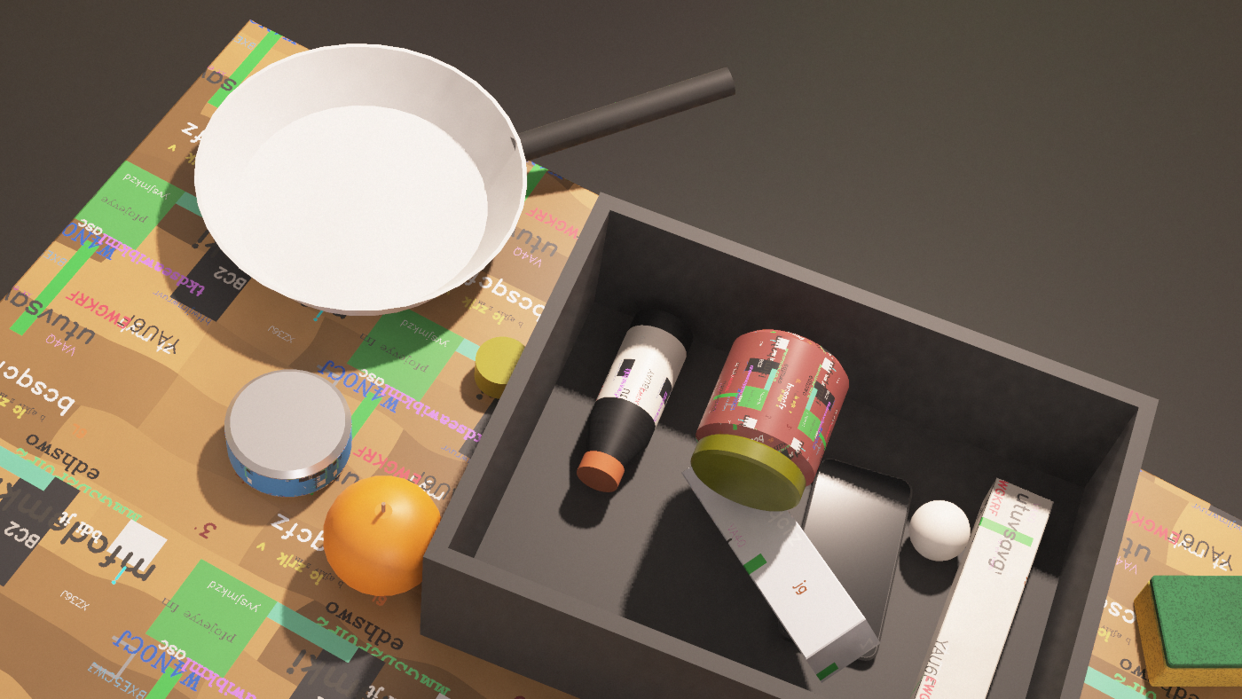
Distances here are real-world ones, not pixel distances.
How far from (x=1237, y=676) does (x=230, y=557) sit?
0.678m

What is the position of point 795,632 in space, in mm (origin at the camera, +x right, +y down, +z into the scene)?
(109, 177, 1219)

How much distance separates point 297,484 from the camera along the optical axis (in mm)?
1303

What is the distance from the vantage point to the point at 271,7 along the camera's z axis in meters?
2.508

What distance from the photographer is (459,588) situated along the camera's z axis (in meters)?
1.197

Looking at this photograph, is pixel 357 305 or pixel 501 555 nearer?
pixel 501 555

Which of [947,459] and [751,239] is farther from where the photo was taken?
[751,239]

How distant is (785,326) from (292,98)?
41.9 centimetres

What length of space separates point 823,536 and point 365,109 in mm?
485

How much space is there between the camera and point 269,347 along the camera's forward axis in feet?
4.530

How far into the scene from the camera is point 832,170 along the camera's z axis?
8.089 feet

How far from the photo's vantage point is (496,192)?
4.767ft

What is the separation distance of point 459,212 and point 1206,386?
1.234 metres

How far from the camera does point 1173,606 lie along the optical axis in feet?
4.278

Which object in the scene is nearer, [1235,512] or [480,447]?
[480,447]

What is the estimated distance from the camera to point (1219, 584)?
4.318ft

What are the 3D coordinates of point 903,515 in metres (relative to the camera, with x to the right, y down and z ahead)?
(0.196, 0.116, 1.351)

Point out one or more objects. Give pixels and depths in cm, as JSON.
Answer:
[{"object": "can", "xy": [288, 433], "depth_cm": 130.7}, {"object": "jar", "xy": [769, 420], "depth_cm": 122.6}]
